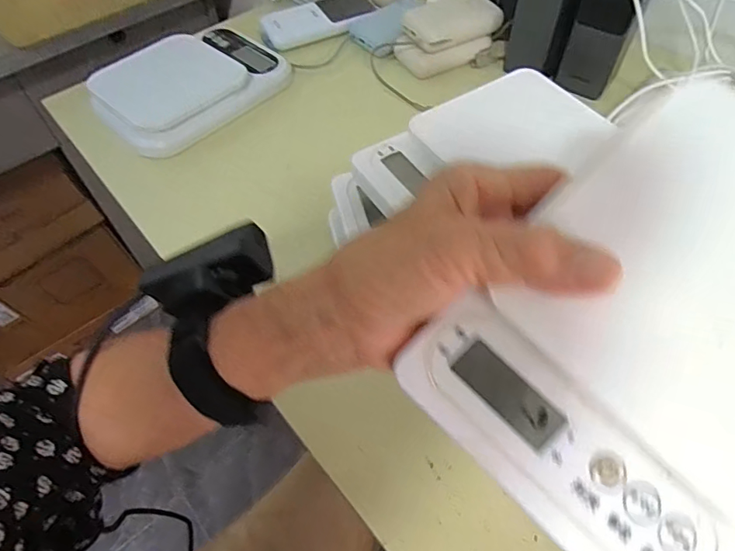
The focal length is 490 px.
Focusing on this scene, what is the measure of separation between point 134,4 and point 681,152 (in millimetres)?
782

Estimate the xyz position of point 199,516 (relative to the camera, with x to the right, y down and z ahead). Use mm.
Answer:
(-344, 495, 1007)

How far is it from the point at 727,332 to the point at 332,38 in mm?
558

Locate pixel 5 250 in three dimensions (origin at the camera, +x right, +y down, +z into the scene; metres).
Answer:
(-0.714, -0.050, 0.956)

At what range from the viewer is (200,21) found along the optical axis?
0.796m

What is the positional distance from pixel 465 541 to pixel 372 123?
41.7cm

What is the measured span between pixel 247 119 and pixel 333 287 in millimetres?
403

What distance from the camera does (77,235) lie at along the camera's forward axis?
1048 millimetres

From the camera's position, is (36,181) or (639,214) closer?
(639,214)

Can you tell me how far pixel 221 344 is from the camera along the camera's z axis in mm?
238

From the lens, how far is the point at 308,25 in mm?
611

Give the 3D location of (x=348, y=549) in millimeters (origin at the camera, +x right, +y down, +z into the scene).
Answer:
(-21, 308, 556)

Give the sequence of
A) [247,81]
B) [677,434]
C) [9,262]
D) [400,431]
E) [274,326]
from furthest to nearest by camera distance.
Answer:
[9,262]
[247,81]
[400,431]
[274,326]
[677,434]

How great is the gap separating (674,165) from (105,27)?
0.785 meters

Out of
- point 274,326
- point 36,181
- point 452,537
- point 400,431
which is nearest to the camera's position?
point 274,326

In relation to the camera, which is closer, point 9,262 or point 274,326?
point 274,326

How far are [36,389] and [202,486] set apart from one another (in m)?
0.815

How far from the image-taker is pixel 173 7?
76.2 cm

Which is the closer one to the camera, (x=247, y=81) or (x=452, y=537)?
(x=452, y=537)

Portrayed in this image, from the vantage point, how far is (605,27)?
48.4cm

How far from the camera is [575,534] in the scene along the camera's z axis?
184 millimetres

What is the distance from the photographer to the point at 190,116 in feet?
1.681

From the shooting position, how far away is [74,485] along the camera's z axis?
10.91 inches
